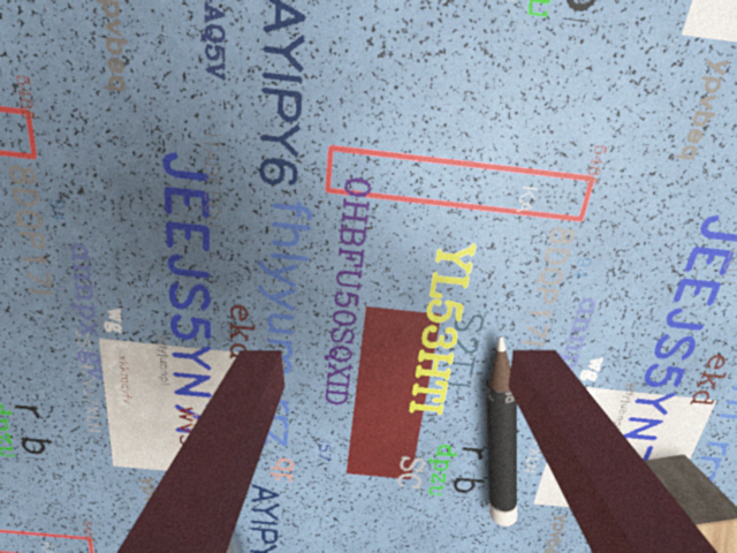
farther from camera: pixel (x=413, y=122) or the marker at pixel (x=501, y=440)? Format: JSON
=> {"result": "marker at pixel (x=501, y=440)"}
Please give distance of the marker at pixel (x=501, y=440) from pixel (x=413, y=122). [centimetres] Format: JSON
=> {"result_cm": 12.8}
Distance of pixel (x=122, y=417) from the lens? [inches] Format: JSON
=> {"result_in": 6.9}
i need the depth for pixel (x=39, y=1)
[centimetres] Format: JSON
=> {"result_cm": 12.6}
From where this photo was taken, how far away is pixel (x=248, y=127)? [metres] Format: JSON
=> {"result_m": 0.137}
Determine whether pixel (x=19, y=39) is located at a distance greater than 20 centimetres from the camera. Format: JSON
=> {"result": false}
